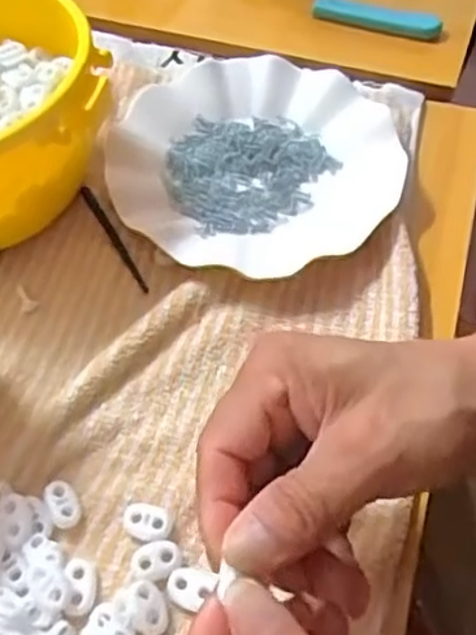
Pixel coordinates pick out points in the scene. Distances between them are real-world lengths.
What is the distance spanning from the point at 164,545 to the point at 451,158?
1.124 ft

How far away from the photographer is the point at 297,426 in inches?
11.17

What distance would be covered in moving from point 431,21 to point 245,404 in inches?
16.31

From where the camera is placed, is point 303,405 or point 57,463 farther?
point 57,463

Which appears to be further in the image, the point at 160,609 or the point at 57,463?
the point at 57,463

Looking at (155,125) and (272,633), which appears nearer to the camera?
(272,633)

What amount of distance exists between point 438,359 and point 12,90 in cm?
30.0

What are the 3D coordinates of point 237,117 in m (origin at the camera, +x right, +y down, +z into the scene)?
(0.000, -0.139, 0.498)

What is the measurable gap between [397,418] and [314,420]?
0.030 m

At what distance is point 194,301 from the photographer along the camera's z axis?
41.4 cm

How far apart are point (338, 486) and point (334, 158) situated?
26.9 cm

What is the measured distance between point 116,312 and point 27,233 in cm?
7.3

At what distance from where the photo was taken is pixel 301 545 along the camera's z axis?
0.859ft

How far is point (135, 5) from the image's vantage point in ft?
1.941

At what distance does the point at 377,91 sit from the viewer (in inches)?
20.11

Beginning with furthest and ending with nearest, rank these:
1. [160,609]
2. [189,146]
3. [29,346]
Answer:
1. [189,146]
2. [29,346]
3. [160,609]

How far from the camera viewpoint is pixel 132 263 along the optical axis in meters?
0.434

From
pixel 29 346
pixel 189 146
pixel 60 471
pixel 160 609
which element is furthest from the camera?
pixel 189 146

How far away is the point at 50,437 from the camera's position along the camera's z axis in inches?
14.44

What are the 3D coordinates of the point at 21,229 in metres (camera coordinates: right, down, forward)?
(-0.128, -0.051, 0.419)

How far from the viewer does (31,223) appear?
16.58 inches

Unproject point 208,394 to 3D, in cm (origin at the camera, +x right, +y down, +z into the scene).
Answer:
(-1.6, 3.9, 39.2)

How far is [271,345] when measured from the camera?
11.19 inches
